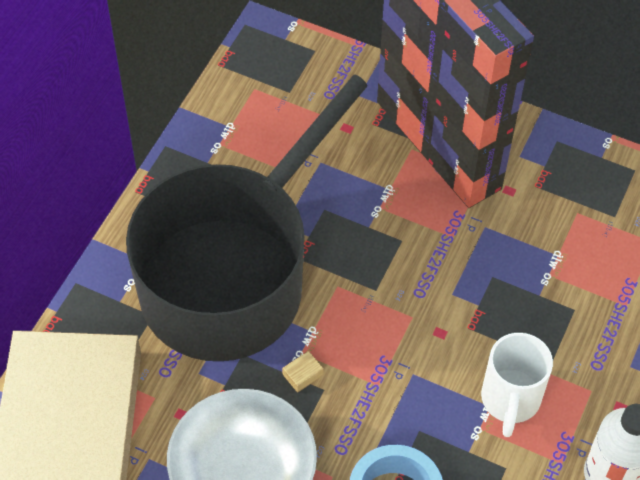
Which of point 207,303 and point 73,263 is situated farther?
point 73,263

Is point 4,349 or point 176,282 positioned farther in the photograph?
point 4,349

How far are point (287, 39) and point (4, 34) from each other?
0.370 metres

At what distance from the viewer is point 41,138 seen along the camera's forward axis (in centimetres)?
208.6

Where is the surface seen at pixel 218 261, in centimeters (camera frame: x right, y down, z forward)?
(-12.2, 2.6, 172.0)

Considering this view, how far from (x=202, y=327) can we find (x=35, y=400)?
200mm

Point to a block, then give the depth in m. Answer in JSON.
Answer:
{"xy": [303, 371], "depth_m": 1.627}

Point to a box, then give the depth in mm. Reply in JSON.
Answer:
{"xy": [455, 86], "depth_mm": 1636}

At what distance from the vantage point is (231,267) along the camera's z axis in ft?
5.630

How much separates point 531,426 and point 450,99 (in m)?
0.386

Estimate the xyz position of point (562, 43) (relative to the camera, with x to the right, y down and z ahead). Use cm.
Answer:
(46.0, -37.3, 271.9)

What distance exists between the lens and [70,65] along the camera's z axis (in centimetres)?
208.4

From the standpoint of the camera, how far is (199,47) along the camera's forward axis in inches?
106.53

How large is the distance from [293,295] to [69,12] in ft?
2.078

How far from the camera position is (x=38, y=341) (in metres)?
1.615

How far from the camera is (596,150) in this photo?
1817 mm

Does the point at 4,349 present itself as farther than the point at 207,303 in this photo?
Yes

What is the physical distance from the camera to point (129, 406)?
1577 mm

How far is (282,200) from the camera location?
1655 millimetres
